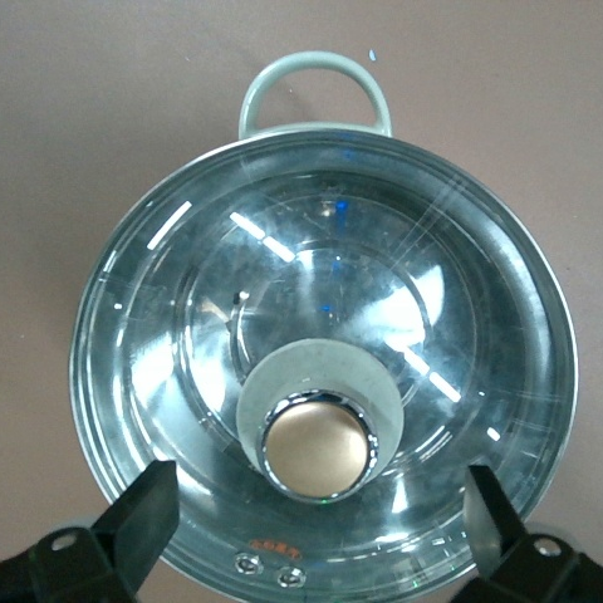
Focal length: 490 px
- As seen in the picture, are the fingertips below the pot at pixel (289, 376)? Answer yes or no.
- yes
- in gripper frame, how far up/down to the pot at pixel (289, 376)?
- up: 0.034 m
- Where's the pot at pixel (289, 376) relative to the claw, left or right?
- left
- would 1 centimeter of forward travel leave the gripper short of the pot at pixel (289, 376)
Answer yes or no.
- yes
